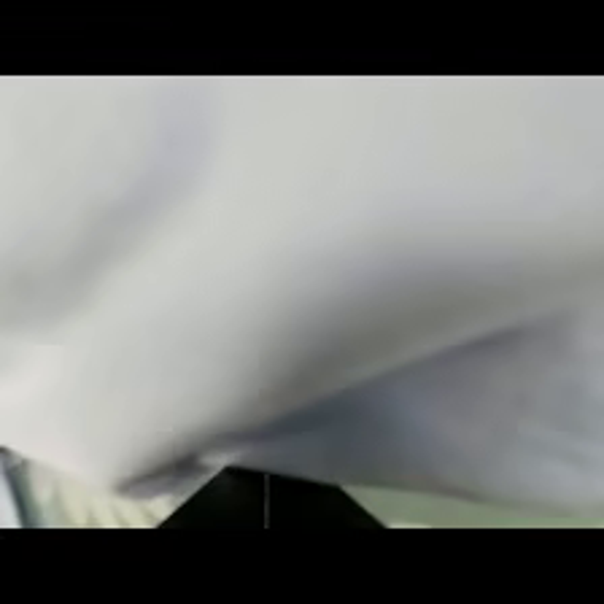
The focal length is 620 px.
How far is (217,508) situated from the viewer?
14.1 centimetres

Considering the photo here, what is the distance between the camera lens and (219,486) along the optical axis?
15.1cm

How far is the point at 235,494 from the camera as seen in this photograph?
15.2cm

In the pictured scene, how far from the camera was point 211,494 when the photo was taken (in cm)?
14.6
